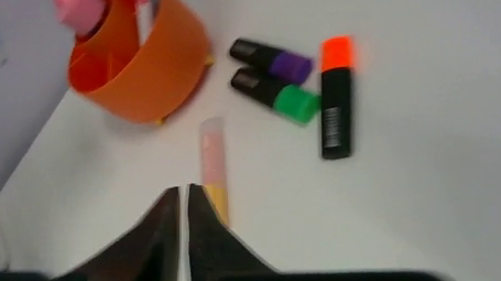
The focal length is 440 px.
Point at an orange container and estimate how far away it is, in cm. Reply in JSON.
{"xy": [138, 83], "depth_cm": 42.3}
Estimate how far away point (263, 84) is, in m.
0.39
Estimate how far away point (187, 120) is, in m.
0.47
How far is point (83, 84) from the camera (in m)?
0.48
